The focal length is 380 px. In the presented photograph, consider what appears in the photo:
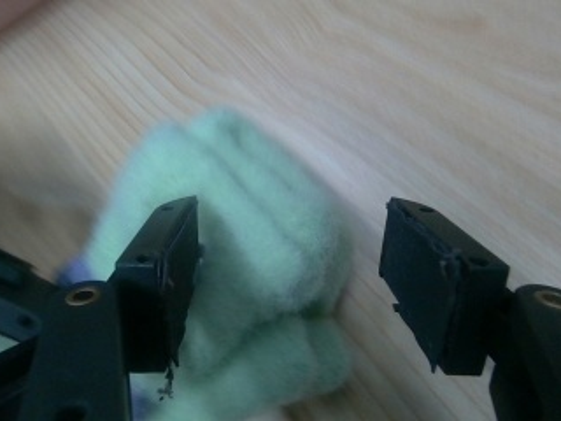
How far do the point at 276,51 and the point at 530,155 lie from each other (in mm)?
115

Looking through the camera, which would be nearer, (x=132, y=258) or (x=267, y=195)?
(x=132, y=258)

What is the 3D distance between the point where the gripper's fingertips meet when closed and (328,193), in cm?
4.2

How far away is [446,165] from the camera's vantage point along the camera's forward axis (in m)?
0.148

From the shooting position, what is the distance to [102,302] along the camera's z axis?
6.2 centimetres

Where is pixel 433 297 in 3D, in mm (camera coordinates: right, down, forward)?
(31, 18, 80)

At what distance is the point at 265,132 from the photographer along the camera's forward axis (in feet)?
0.538

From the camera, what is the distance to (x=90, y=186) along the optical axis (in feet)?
0.541

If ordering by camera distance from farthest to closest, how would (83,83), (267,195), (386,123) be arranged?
(83,83) > (386,123) > (267,195)

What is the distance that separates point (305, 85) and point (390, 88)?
0.036 metres

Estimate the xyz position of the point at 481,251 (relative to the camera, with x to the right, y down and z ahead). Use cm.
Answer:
(3.8, 0.8, 7.4)

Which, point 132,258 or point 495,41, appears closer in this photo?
point 132,258

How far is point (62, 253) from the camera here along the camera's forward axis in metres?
0.153

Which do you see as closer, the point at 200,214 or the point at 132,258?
the point at 132,258

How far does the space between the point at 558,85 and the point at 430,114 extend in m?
0.049

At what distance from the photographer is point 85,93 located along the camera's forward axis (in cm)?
18.9

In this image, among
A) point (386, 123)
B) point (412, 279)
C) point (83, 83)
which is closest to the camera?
point (412, 279)

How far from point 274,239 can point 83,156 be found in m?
0.111

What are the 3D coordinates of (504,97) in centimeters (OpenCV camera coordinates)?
(8.8, -4.5, 15.7)

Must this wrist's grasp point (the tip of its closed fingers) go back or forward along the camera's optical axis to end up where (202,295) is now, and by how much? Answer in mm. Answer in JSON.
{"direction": "back", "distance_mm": 21}

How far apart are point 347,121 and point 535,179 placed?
0.071 m

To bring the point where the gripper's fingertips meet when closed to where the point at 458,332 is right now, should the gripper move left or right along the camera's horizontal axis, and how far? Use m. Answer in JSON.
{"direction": "right", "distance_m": 0.033}

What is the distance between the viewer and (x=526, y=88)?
15.7 cm

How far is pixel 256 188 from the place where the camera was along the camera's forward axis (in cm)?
11.4

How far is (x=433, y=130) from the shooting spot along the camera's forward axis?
0.507 feet

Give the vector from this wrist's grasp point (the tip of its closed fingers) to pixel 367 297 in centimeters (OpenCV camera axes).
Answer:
(2.8, 2.3, 1.9)

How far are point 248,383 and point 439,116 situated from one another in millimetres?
124
